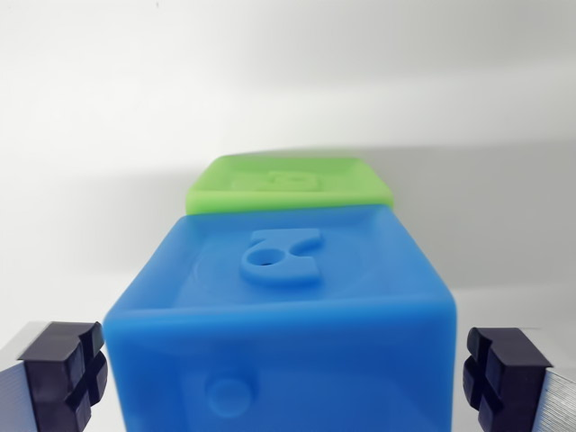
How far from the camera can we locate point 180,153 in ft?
0.54

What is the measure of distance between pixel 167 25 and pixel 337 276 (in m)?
0.12

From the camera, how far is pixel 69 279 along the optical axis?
179mm

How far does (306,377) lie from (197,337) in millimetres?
18

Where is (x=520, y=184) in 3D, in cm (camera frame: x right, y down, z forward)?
(8.2, -1.2, 16.7)

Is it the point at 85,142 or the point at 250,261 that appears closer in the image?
the point at 250,261

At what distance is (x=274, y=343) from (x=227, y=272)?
0.064ft

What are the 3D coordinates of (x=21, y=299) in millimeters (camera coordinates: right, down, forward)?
(-109, 32, 182)

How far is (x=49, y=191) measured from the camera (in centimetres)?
16.9

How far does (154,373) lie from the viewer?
0.07 m

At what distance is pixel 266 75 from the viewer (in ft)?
0.51

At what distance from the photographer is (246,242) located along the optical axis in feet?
0.32

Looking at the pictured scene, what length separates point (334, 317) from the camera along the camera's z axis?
6.9 centimetres

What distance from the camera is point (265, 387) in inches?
2.83

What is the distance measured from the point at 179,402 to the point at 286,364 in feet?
0.06

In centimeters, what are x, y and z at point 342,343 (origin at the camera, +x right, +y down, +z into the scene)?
(0.7, 1.9, 6.9)

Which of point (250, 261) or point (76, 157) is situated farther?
point (76, 157)

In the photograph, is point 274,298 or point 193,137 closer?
point 274,298

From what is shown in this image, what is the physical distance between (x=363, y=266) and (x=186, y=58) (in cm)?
10.8

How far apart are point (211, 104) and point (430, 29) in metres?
0.08

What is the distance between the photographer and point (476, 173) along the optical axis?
0.545 feet
